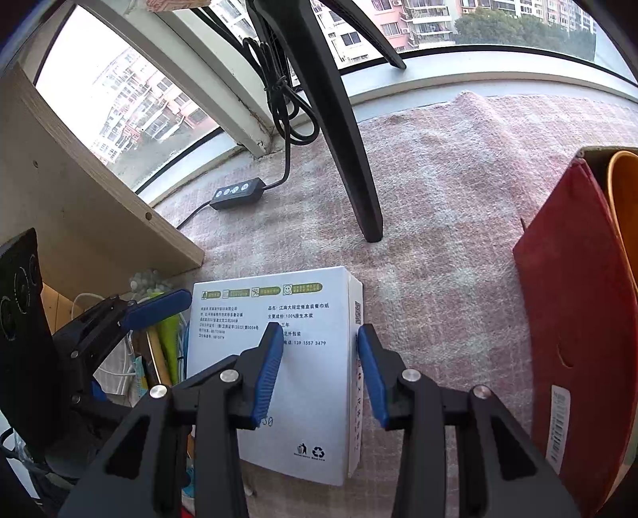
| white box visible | yep |
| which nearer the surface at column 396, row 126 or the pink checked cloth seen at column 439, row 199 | the pink checked cloth seen at column 439, row 199 |
